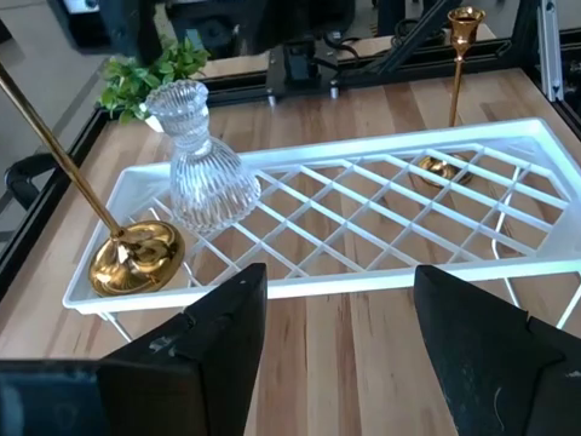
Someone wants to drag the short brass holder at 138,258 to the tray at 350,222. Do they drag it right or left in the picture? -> Right.
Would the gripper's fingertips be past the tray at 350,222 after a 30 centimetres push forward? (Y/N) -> Y.
